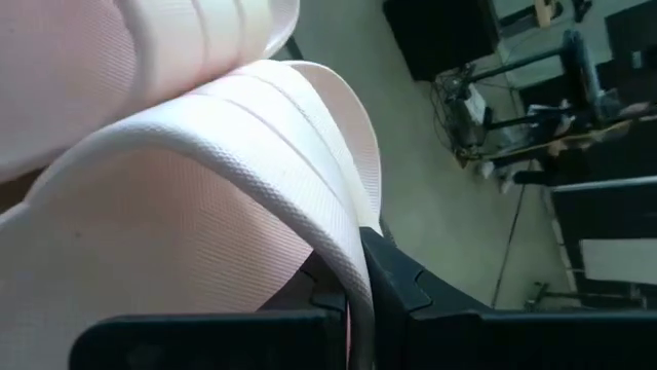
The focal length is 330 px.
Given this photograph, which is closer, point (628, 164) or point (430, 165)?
point (430, 165)

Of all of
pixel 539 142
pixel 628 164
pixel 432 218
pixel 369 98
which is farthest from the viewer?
pixel 628 164

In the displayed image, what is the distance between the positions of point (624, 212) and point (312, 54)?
15.736ft

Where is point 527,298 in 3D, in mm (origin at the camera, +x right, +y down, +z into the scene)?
(2235, 1278, 3705)

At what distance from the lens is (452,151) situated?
2933 millimetres

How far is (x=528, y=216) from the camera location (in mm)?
4194

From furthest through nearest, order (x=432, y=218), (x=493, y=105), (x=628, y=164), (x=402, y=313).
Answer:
1. (x=628, y=164)
2. (x=493, y=105)
3. (x=432, y=218)
4. (x=402, y=313)

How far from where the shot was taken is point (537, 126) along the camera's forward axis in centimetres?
293.5

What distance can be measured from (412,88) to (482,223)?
1.548 m

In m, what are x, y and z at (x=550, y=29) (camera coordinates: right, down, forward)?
(1.865, -1.285, 2.760)

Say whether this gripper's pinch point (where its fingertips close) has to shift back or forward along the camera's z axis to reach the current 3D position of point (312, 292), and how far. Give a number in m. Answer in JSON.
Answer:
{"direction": "back", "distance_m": 0.044}

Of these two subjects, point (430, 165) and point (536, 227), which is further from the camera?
point (536, 227)

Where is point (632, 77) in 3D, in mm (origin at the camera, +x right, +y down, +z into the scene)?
(2182, -755, 2366)

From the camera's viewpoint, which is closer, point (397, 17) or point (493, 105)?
point (397, 17)

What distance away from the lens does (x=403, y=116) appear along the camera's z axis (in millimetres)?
2387

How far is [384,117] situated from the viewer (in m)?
2.199

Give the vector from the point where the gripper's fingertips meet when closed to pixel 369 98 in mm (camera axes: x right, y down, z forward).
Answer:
(254, -553, 1987)

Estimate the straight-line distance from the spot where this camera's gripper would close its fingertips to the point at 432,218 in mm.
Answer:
2514

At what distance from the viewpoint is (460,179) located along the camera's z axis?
2.978m

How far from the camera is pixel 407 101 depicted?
2455mm

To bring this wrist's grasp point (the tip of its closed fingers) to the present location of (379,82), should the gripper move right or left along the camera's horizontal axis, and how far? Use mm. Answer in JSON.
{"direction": "right", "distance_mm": 336}

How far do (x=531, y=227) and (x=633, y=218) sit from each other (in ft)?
4.334

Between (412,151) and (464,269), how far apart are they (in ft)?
3.720

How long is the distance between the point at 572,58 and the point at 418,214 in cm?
169.7

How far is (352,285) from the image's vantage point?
7.5 cm

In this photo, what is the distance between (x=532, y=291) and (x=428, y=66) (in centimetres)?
301.1

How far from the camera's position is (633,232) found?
4.169m
